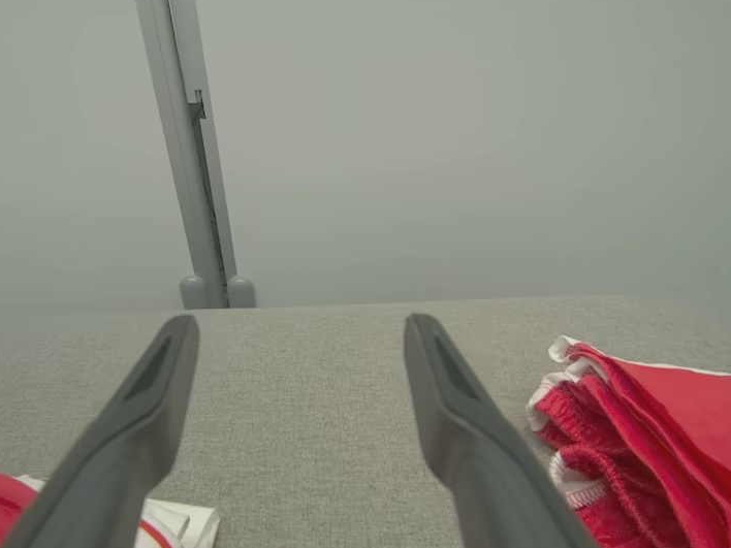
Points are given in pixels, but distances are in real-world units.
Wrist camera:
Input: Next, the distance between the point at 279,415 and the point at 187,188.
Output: In the real scene, the point at 279,415 and the point at 187,188 are separated by 48.0 centimeters, point to point.
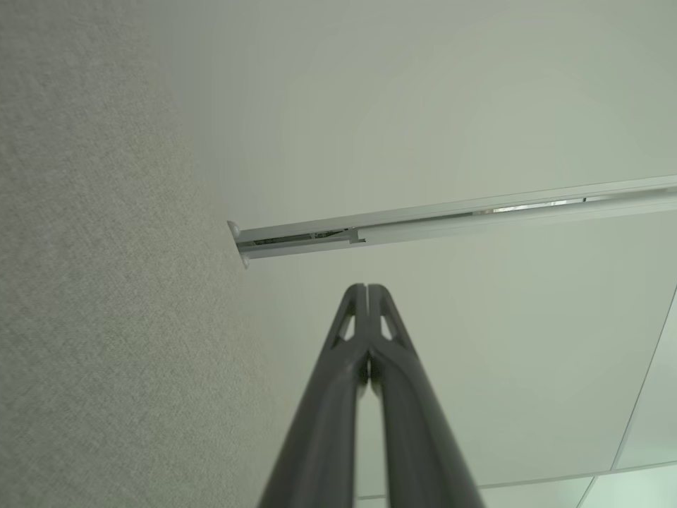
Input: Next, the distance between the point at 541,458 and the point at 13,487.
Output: In the real scene, the point at 541,458 and the point at 13,487 are separated by 141.1 centimeters, point to point.
